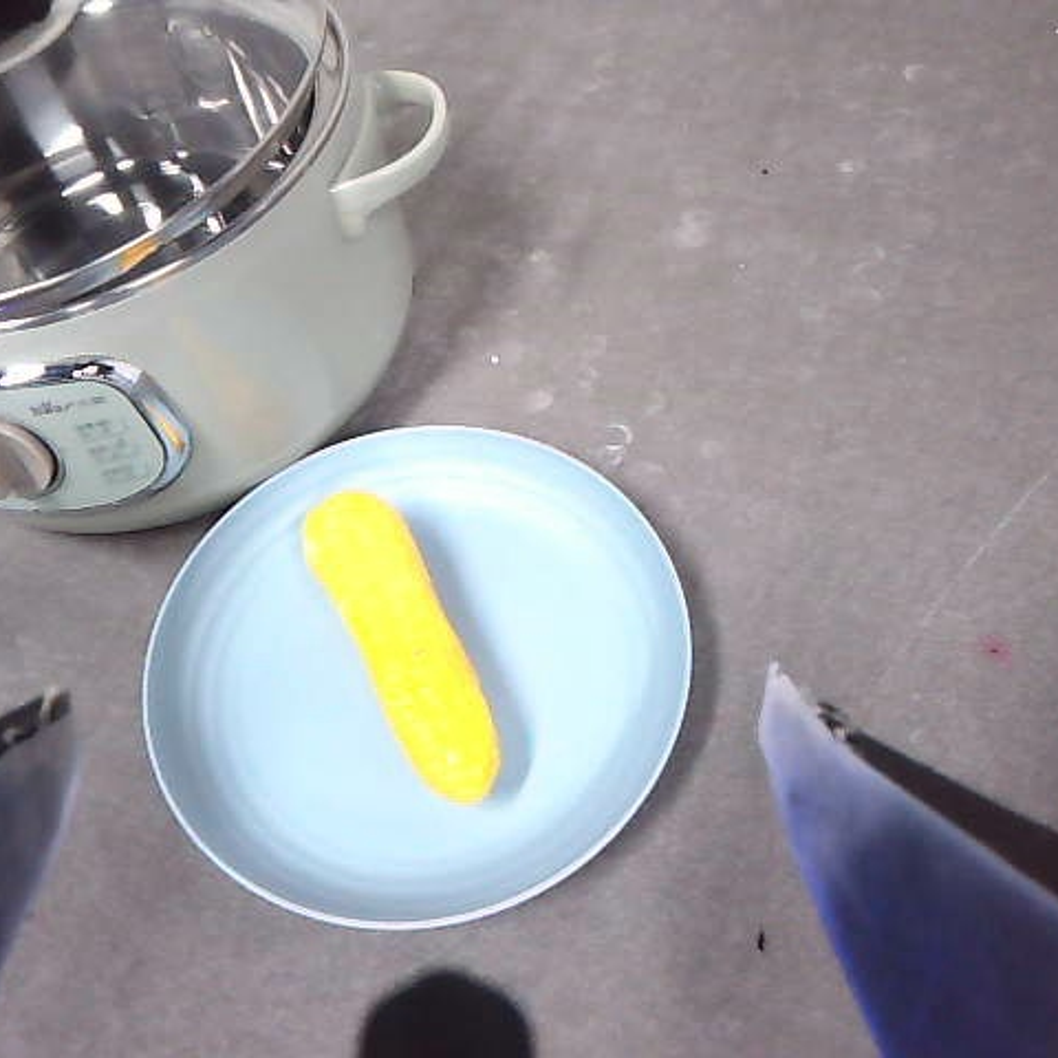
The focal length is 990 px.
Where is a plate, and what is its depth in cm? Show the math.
Position in the image: (283, 770)
Edges: (146, 677), (688, 677)
Span in the image = 688 - 146 = 542 px
Actual span: about 19.7 cm
Depth = focal length * actual span / span in the image = 990 * 19.7 / 542 = 36.0 cm
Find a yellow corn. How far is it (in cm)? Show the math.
Position in the image: (360, 549)
Edges: (366, 668), (450, 625)
Span in the image = sqrt((450 - 366)^2 + (668 - 625)^2) = 94 px
Actual span: about 3.3 cm
Depth = focal length * actual span / span in the image = 990 * 3.3 / 94 = 34.8 cm
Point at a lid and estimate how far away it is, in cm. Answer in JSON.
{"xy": [7, 181], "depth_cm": 47.8}
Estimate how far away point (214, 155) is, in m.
0.497
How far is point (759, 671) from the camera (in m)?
0.359
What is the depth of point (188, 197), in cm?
50.7
